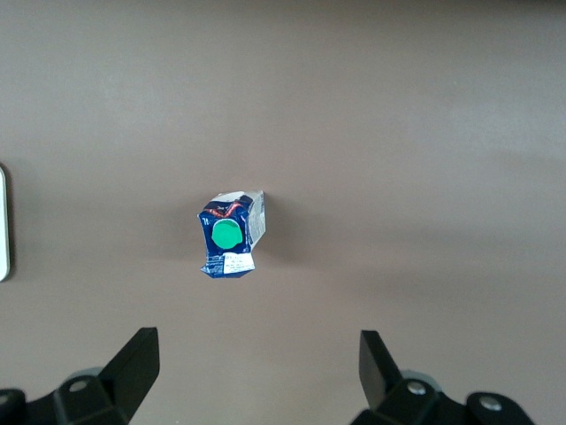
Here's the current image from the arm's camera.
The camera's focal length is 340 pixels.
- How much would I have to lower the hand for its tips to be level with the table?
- 41.3 cm
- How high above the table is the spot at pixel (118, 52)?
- 0.0 cm
